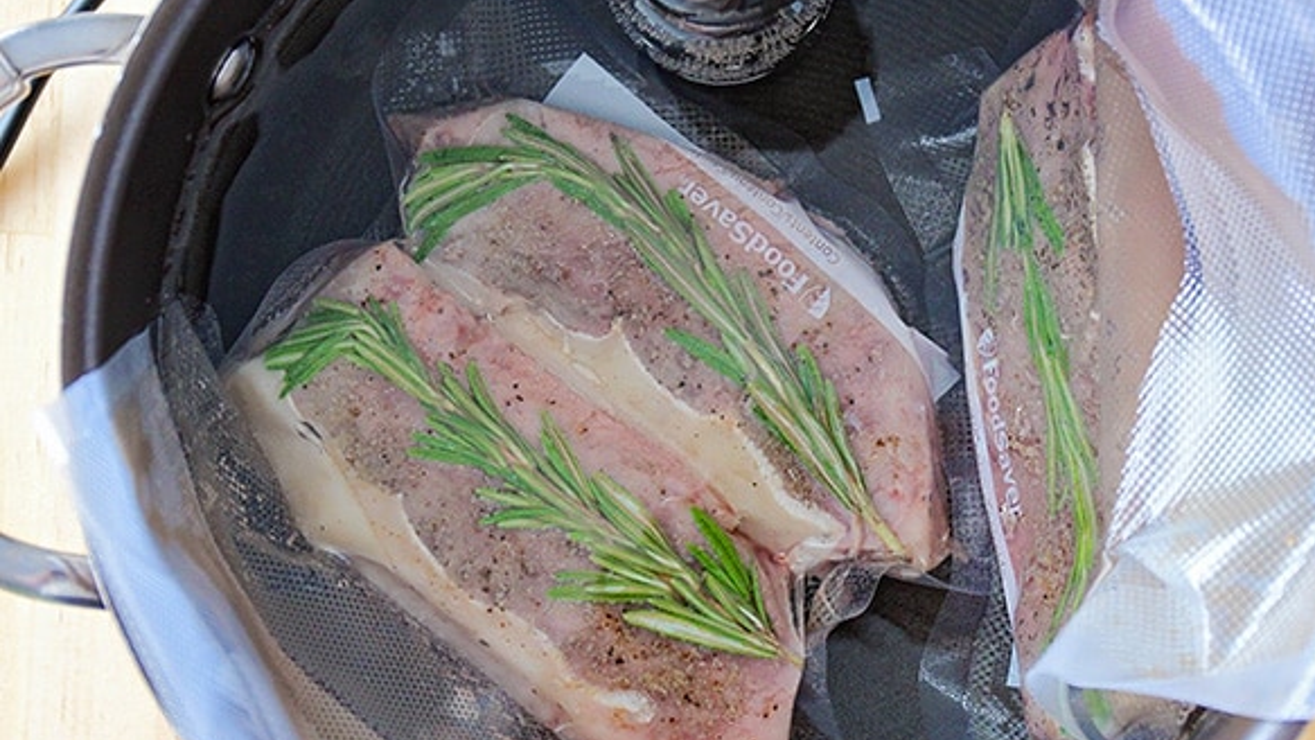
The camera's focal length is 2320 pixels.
Give an estimate of the overall length of the raw steak @ (1086, 314).
Answer: 0.177 m
The rosemary sprig @ (544, 486) — real length?
Answer: 0.144 m
Can you tell how far the raw steak @ (1086, 314) is from the camera?
Answer: 0.578 m
I'd like the distance from the camera to the rosemary sprig @ (544, 486).
Answer: 0.575 m
